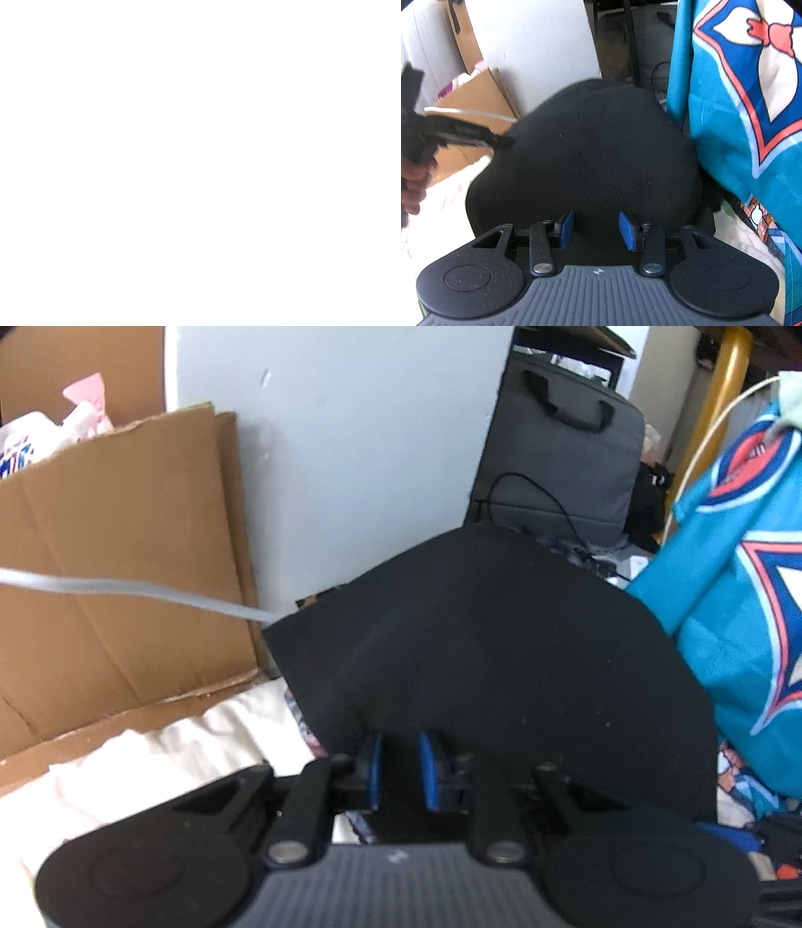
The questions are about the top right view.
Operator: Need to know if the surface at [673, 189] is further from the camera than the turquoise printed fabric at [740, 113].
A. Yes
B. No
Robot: A
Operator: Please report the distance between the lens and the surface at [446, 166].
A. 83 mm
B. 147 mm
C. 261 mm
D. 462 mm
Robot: D
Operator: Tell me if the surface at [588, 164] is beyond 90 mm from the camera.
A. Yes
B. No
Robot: A
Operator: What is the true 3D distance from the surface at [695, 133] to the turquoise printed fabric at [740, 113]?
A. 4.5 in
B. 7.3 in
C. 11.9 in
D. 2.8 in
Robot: D
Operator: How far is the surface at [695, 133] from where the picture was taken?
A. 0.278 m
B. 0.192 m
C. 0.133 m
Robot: B
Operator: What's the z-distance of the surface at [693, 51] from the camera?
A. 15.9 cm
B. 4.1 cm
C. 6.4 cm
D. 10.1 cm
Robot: A
